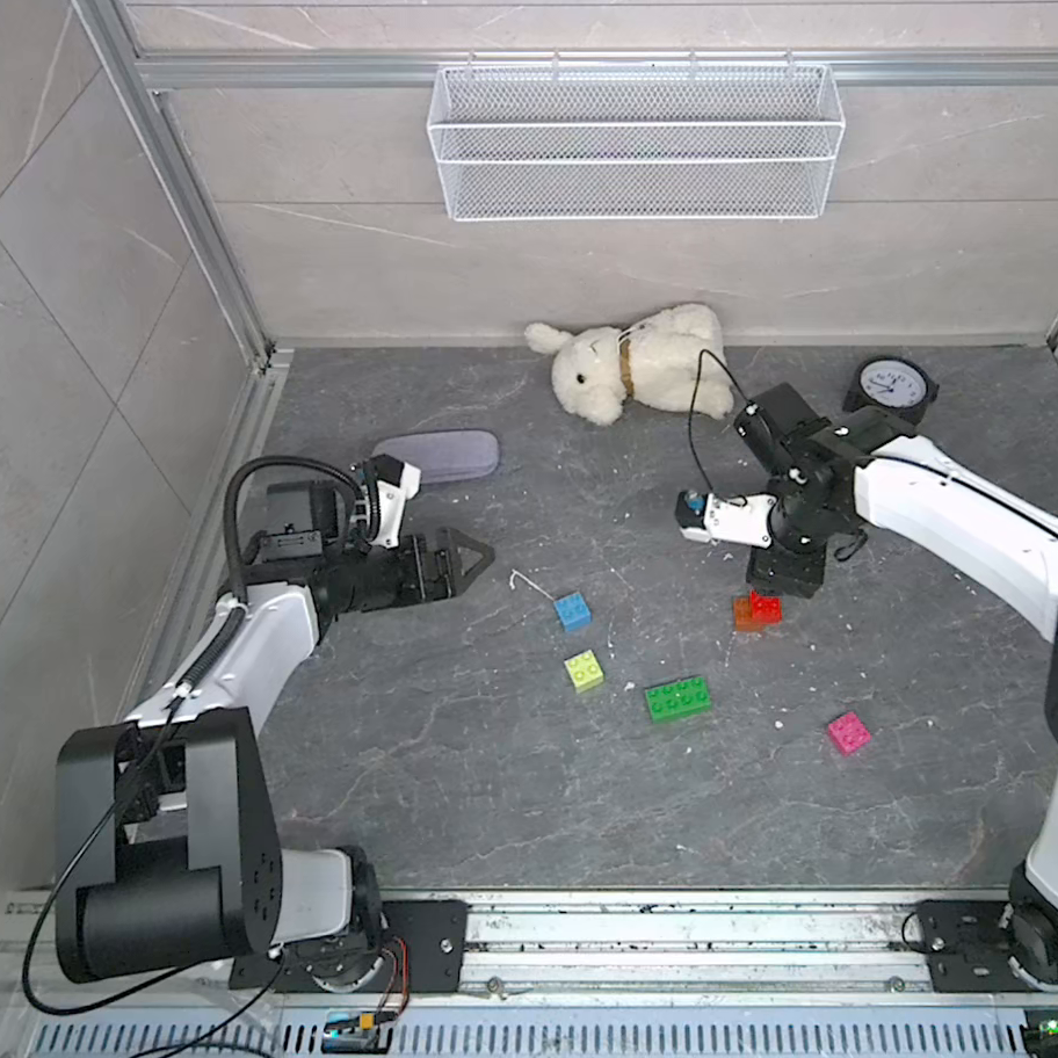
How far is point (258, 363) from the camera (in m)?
1.260
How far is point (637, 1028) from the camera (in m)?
0.718
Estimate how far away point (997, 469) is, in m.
1.092
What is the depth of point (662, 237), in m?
1.133
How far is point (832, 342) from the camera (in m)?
1.244
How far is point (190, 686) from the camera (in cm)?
48.4
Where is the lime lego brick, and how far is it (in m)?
(585, 669), 0.901 m
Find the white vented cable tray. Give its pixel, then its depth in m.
(66, 1044), 0.712 m
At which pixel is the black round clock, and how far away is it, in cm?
(892, 395), 113.4 cm
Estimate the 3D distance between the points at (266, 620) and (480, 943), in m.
0.400
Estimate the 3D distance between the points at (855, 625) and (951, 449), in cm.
30.0
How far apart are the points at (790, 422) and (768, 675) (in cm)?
33.2
